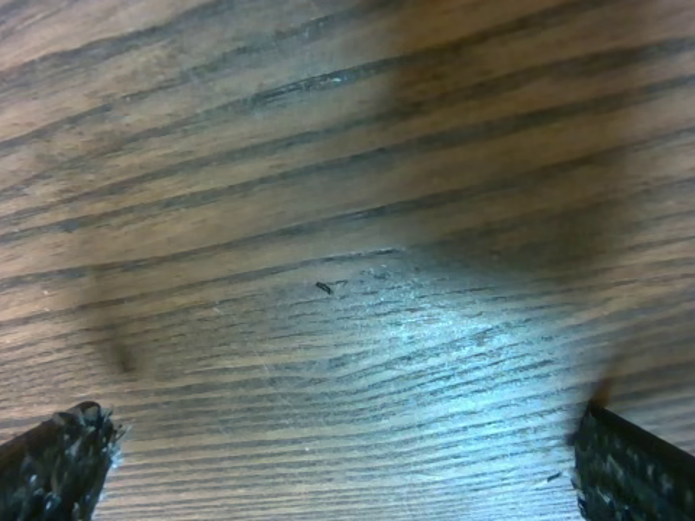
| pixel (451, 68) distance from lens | 2.6 inches. |
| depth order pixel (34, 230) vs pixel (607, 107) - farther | Pixel (34, 230). |
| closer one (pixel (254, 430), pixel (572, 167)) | Pixel (572, 167). |
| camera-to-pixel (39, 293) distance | 3.8 inches. |
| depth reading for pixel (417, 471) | 4.3 inches. |
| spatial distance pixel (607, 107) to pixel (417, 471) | 3.4 inches. |
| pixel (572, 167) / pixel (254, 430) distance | 3.4 inches. |
